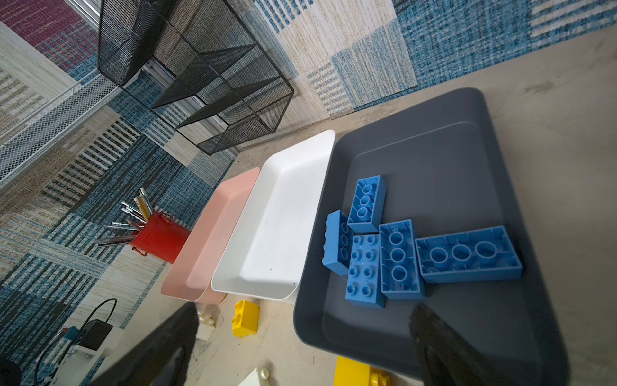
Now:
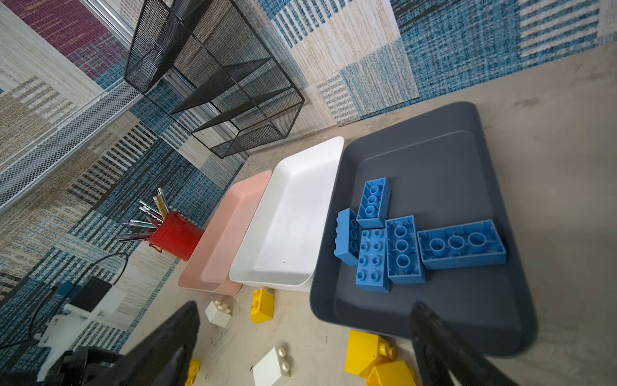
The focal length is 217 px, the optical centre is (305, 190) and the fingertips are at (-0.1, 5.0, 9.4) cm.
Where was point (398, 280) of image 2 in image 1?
[393, 296]
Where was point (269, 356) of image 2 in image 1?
[251, 377]
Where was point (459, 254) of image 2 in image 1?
[464, 267]
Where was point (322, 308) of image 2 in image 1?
[307, 327]
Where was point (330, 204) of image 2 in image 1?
[319, 205]
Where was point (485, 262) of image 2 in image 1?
[496, 277]
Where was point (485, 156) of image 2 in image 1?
[494, 150]
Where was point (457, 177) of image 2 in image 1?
[461, 174]
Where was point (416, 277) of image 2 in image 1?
[414, 293]
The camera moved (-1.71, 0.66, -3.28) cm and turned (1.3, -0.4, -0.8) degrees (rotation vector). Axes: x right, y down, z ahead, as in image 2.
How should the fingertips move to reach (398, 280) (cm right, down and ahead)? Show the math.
Match in image 1: (393, 296)
Lens distortion: small
With the camera's turn undone = (393, 296) rotated by (-1.3, 0.4, 0.8) degrees = (394, 304)
Parallax in y = 304 − 280 = 24 px
Pixels from centre = 304 − 190 = 114 px
Depth = (focal length × move down − pixels from centre × move ahead) / parallax = (217 × 0.66 − 114 × (-3.28)) / 24 = (143.22 − (-373.92)) / 24 = 517.14 / 24 = 21.5 cm
Right of the camera ≈ 9.2 cm
Down from the camera ≈ 8.4 cm
From the fingertips = (right, down, depth) − fingertips = (9.2, 8.4, 21.5) − (-0.1, 5.0, 9.4) = (9.3, 3.4, 12.1) cm
Between the fingers? no
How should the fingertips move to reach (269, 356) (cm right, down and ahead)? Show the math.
Match in image 1: (251, 377)
Lens distortion: small
With the camera's turn undone = (251, 377) rotated by (-1.3, 0.4, 0.8) degrees = (249, 385)
Parallax in y = 385 − 356 = 29 px
Pixels from centre = 385 − 190 = 195 px
Depth = (focal length × move down − pixels from centre × move ahead) / parallax = (217 × 0.66 − 195 × (-3.28)) / 29 = (143.22 − (-639.6)) / 29 = 782.82 / 29 = 27.0 cm
Right of the camera ≈ -4.5 cm
Down from the camera ≈ 19.3 cm
From the fingertips = (right, down, depth) − fingertips = (-4.5, 19.3, 27.0) − (-0.1, 5.0, 9.4) = (-4.4, 14.3, 17.6) cm
Between the fingers? no
